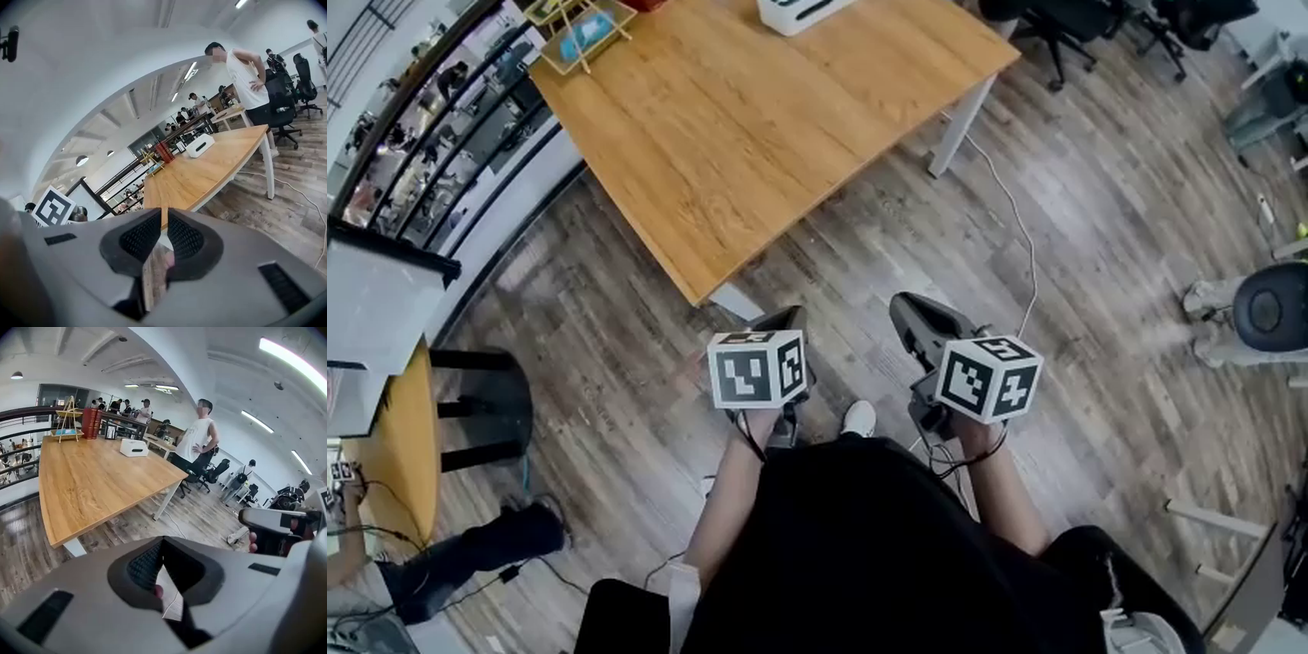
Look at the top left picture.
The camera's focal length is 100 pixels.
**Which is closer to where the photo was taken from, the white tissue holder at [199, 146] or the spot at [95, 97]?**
white tissue holder at [199, 146]

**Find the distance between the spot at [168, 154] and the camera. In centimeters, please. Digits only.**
117.3

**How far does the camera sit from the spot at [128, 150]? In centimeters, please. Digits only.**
590.3

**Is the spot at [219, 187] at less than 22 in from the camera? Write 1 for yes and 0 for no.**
1

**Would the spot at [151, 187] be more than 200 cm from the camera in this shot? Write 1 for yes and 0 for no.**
0

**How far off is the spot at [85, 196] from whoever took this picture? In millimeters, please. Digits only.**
785

